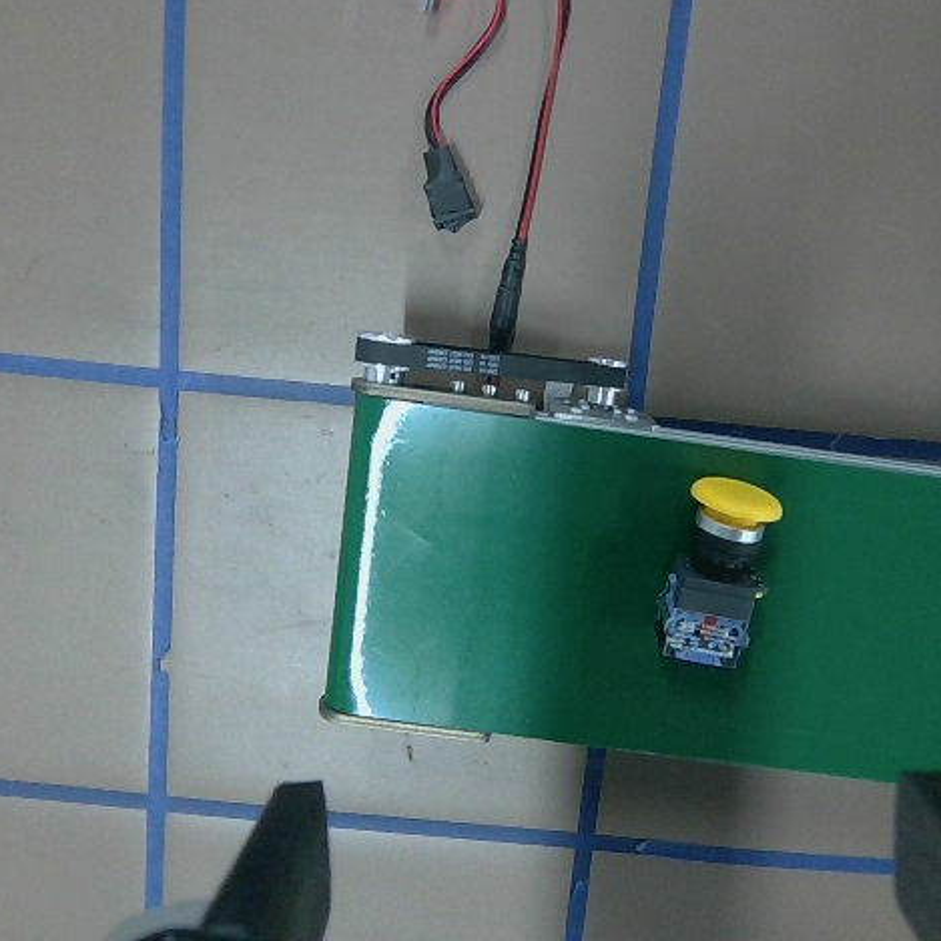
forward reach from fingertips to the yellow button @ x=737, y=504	23.6 centimeters
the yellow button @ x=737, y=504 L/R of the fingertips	right
